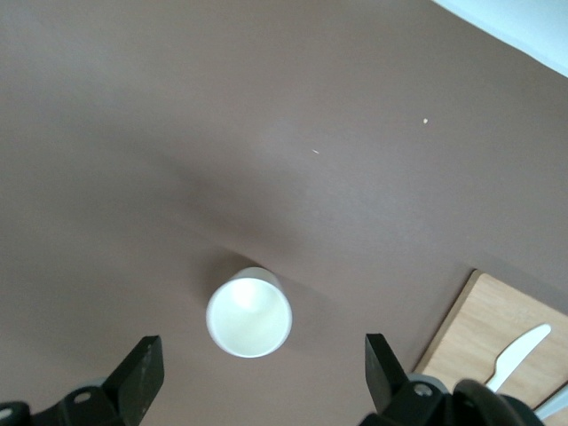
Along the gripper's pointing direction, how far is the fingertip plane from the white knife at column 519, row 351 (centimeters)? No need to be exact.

21 cm.

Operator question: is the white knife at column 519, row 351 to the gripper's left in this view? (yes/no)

No.

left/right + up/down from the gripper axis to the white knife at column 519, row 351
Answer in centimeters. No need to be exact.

Right by 28 cm, down by 12 cm.

